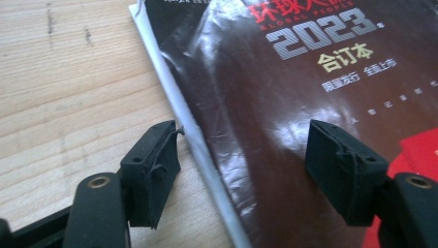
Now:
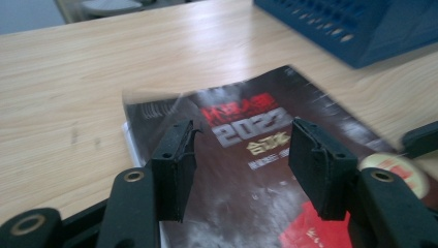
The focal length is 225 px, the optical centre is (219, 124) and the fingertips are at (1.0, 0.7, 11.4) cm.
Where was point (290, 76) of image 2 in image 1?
out of view
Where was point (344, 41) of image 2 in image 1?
out of view
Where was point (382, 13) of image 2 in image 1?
out of view
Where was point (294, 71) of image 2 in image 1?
out of view
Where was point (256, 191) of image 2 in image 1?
[334, 121]
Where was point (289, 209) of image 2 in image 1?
[382, 145]
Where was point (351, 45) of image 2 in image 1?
out of view
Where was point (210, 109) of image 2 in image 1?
[260, 6]
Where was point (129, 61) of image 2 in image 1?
out of view
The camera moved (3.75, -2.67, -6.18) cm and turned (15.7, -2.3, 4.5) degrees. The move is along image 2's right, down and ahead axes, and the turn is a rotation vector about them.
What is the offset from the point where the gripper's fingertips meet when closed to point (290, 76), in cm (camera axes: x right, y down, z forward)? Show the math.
In image 1: out of view, so can't triangulate
Depth ≈ 27.1 cm
Right of the camera ≈ 8.7 cm
Down from the camera ≈ -5.7 cm
From the fingertips = (right, down, depth) - fingertips = (8.7, -5.7, 27.1) - (1.0, 0.7, 11.4) = (7.7, -6.4, 15.7) cm
Is that point where the fingertips would close? no
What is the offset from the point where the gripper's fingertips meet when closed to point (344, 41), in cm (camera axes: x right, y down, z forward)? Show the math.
In image 1: out of view, so can't triangulate
Depth ≈ 29.5 cm
Right of the camera ≈ 16.6 cm
Down from the camera ≈ -10.9 cm
From the fingertips = (right, down, depth) - fingertips = (16.6, -10.9, 29.5) - (1.0, 0.7, 11.4) = (15.6, -11.6, 18.1) cm
Is that point where the fingertips would close? no
